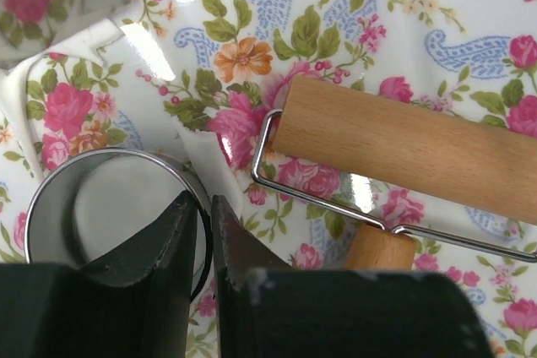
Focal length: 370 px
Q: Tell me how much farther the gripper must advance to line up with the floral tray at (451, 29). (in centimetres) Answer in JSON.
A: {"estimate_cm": 5.9}
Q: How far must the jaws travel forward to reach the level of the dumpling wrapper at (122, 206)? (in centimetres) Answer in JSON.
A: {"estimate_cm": 0.7}
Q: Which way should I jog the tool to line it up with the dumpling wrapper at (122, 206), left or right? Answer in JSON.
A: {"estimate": "left"}
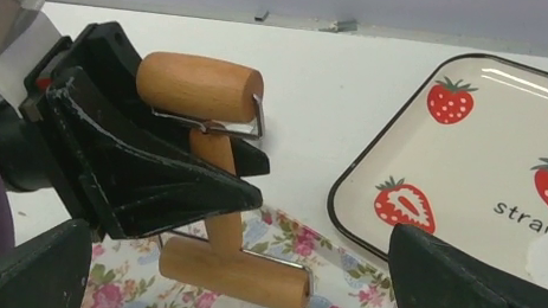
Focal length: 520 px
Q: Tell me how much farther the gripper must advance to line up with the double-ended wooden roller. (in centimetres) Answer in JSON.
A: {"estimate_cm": 10.5}
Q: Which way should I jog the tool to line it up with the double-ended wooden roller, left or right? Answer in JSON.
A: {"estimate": "left"}
